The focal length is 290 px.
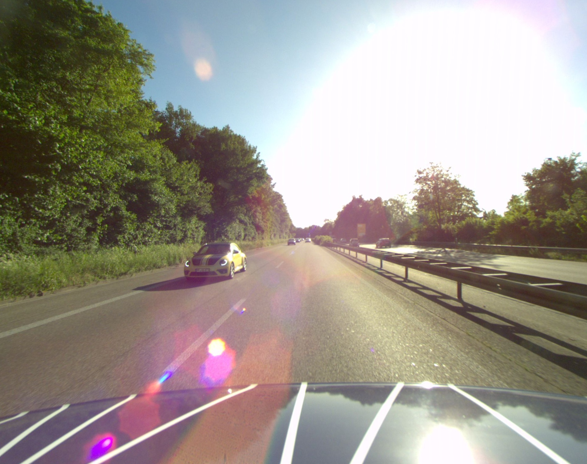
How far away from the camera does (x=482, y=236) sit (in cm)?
3151

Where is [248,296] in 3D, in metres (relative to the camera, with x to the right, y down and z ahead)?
(-1.31, 1.90, 8.42)

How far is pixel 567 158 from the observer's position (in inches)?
1373

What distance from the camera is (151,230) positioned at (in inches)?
852

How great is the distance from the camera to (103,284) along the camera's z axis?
466 inches

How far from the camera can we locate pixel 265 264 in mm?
18369

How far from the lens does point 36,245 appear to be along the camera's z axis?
13.4 m

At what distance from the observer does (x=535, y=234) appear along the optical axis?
911 inches

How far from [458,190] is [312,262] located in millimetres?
33172

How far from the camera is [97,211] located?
17.3m

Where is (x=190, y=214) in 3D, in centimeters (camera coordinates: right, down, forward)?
(-987, -160, 2794)

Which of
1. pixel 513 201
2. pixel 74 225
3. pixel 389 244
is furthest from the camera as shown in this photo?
pixel 513 201

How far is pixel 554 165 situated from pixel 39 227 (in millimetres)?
51058

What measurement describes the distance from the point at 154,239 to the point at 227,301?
16.5 m

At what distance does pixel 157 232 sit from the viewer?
892 inches

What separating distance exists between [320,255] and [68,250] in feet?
55.6

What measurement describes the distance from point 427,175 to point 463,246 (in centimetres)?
1610

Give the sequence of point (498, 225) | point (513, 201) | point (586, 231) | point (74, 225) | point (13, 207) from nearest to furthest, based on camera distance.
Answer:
point (13, 207) < point (74, 225) < point (586, 231) < point (498, 225) < point (513, 201)

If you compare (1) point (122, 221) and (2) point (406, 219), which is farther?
(2) point (406, 219)

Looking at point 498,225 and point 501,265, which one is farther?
point 498,225

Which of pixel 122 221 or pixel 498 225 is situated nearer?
pixel 122 221

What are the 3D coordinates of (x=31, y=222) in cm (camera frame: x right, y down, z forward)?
(-1142, -37, 1300)

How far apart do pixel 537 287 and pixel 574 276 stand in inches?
163
